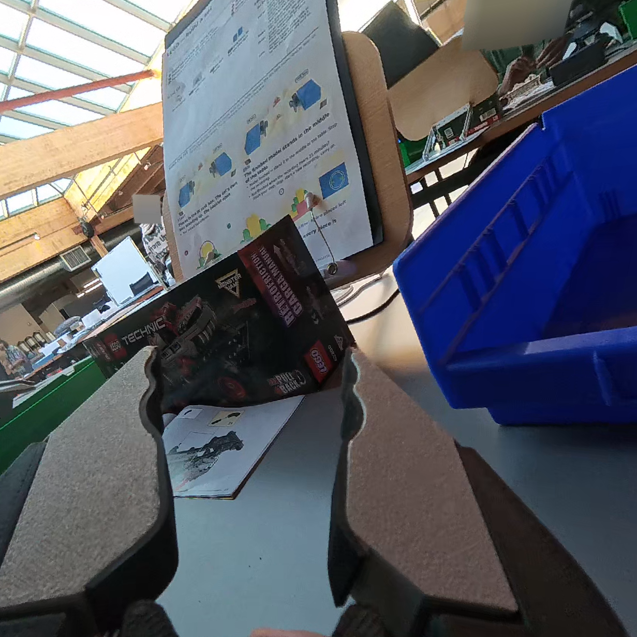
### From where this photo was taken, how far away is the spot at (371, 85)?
44.3 cm

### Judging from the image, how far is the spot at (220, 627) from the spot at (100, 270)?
466.7 cm

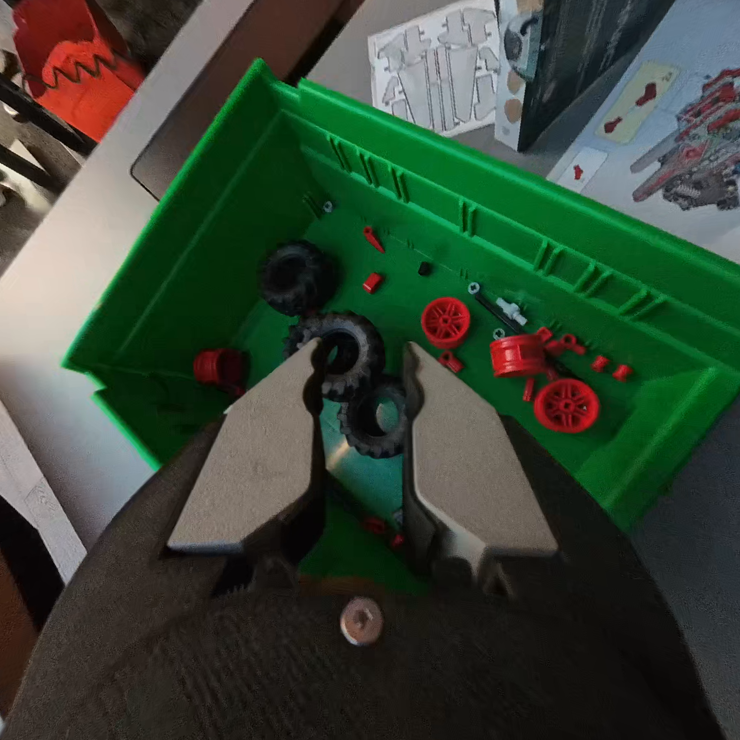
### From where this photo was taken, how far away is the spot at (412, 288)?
26.0 cm

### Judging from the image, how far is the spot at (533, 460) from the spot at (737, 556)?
20.8 cm

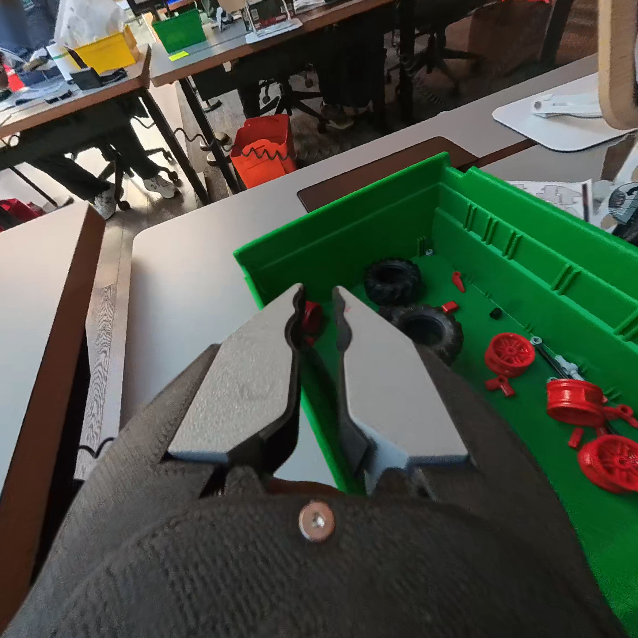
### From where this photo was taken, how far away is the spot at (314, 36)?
126.8 cm

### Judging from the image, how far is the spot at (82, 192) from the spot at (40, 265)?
203.8 cm

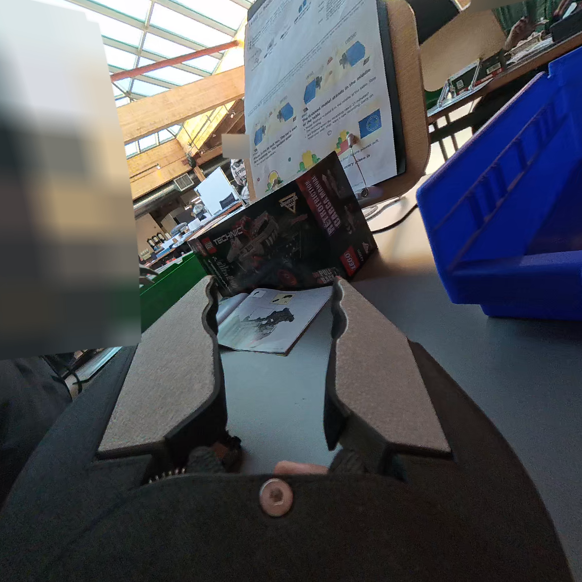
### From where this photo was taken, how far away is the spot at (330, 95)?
43.1 cm

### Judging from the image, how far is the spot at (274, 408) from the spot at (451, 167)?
22.0 cm

